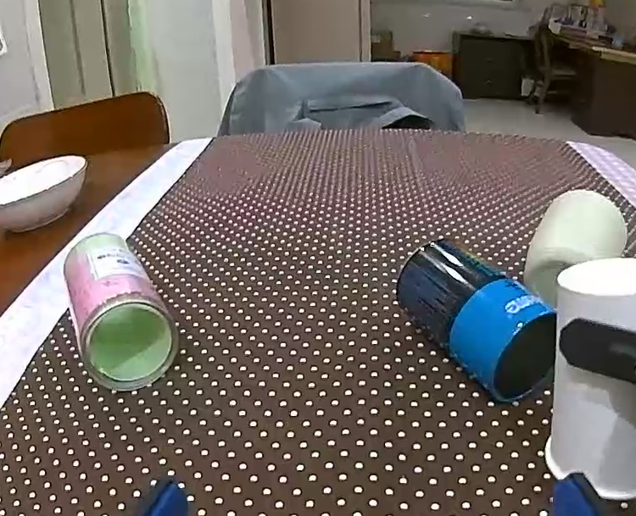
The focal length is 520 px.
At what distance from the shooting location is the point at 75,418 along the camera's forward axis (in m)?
0.312

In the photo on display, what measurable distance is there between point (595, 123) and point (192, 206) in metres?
3.833

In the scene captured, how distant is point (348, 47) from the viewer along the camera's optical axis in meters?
3.704

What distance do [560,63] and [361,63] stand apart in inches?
146.72

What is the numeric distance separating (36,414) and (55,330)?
10.3 cm

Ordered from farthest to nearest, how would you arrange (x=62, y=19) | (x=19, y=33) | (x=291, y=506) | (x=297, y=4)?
(x=297, y=4) → (x=62, y=19) → (x=19, y=33) → (x=291, y=506)

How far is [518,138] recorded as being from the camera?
2.675 feet

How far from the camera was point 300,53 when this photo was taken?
3.764m

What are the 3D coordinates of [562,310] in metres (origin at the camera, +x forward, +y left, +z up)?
(0.190, -0.097, -0.019)

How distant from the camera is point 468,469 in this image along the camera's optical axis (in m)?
0.257

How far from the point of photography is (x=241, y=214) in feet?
1.888

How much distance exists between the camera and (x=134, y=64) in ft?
7.317

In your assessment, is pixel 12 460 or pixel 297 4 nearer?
pixel 12 460

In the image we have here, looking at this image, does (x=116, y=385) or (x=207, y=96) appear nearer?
(x=116, y=385)

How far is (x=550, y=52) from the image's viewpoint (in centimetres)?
404.8

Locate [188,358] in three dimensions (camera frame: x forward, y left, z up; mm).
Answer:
(358, 93, -69)

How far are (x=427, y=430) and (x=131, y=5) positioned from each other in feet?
7.810

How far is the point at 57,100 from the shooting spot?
2.169 m

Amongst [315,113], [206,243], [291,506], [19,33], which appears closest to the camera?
[291,506]

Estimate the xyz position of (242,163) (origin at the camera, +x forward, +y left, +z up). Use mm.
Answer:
(741, 110, 137)

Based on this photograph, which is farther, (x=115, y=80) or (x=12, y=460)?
(x=115, y=80)

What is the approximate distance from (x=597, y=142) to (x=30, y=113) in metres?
3.538

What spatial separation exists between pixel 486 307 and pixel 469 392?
0.193 ft
